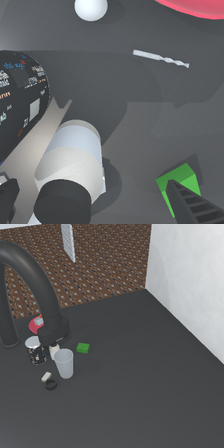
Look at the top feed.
Q1. Which lies at a shorter distance from the camera: the bottle at (69,175) or the spot at pixel (220,97)?
A1. the bottle at (69,175)

Q2. Given 230 millimetres, is the block at (182,177) nearer the camera than that? Reply YES or NO.
A2. YES

Q3. Estimate the distance that separates the block at (182,177) and the bottle at (69,175). (Unit: mm)
A3. 128 millimetres

Q4. Which is the far one, the spot at pixel (120,183) or the spot at pixel (95,35)?
A4. the spot at pixel (120,183)

Q5. Depth to the spot at pixel (82,86), please. (Unit: mm)
A5. 151 millimetres

